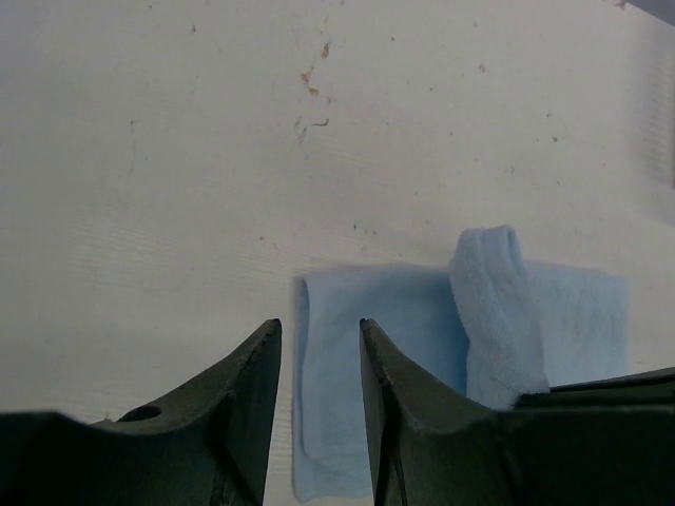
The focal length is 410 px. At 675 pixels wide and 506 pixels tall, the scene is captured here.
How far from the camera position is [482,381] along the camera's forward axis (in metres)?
0.23

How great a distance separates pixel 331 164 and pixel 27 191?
0.21m

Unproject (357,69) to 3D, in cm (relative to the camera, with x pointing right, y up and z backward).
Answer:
(1.1, 16.5, -36.0)

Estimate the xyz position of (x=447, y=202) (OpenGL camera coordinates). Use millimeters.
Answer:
(95, 49, -377)

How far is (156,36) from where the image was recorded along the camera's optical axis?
0.31 meters

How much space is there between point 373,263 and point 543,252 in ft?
0.61

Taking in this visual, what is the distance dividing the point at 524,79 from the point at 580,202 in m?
0.14

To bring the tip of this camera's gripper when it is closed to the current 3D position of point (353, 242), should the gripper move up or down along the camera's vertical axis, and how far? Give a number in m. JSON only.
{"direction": "up", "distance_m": 0.036}

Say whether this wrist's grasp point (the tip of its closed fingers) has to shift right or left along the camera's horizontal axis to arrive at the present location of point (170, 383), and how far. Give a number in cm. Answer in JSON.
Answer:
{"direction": "left", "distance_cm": 11.3}

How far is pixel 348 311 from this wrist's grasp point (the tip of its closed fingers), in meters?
0.19

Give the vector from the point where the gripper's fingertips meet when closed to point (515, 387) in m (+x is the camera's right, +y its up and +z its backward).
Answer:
(0.096, -0.043, -0.062)

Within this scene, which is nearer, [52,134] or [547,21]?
[52,134]

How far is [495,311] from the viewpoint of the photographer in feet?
0.71

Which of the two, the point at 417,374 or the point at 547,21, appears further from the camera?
the point at 547,21

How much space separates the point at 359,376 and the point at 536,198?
25.3 cm

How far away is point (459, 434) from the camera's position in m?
0.04

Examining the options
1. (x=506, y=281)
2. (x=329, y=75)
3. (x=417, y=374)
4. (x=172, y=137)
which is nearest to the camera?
(x=417, y=374)

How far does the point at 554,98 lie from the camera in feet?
1.43

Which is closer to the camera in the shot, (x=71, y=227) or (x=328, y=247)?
(x=71, y=227)

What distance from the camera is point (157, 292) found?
28.8 centimetres

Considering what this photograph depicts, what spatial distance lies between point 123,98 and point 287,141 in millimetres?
121

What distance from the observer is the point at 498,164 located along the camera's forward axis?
1.314 ft

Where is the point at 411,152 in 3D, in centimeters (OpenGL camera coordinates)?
(6.1, 9.4, -36.9)

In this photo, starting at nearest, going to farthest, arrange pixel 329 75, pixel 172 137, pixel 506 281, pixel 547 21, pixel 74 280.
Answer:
pixel 506 281 < pixel 74 280 < pixel 172 137 < pixel 329 75 < pixel 547 21

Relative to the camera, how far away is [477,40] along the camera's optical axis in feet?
1.34

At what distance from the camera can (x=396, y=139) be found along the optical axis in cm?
36.5

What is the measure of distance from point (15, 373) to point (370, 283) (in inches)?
9.85
